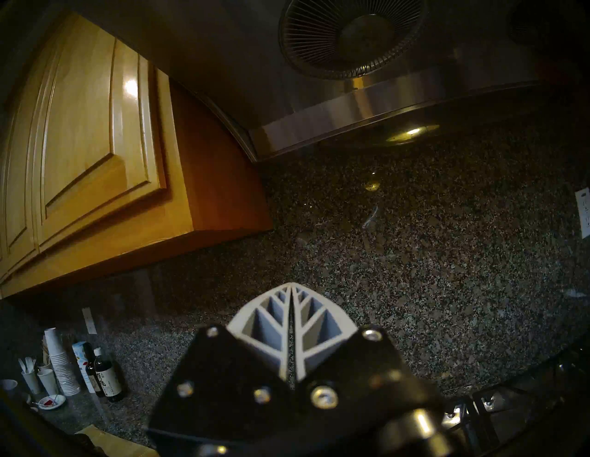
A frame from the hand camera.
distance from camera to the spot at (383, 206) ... 462 mm
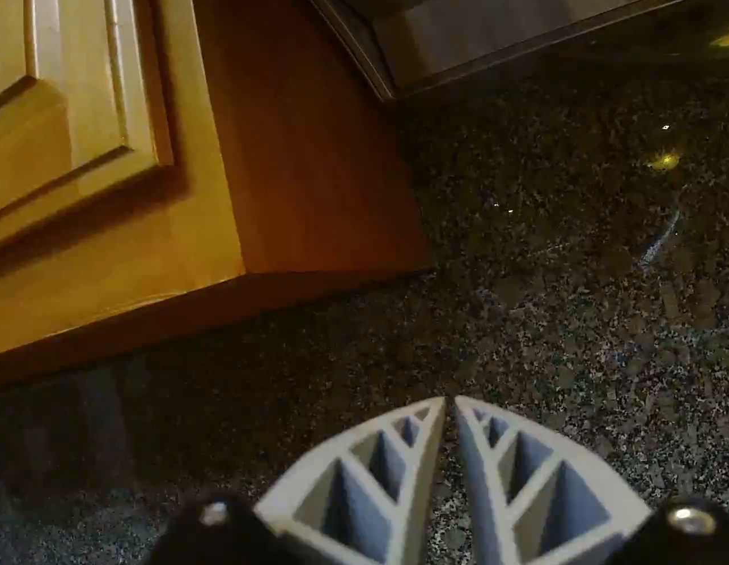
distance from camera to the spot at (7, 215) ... 312 mm
